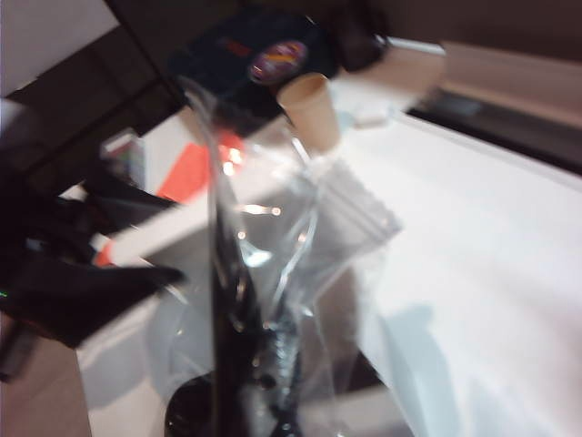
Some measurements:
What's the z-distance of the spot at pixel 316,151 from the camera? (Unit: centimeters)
63.5
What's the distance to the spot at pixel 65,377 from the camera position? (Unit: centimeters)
155.2
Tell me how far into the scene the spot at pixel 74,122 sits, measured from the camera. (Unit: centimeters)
245.1
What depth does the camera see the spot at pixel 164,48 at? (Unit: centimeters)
256.4
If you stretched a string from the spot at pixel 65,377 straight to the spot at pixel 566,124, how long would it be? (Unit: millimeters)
1738
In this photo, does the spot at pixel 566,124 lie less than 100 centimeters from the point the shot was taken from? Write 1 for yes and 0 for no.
1
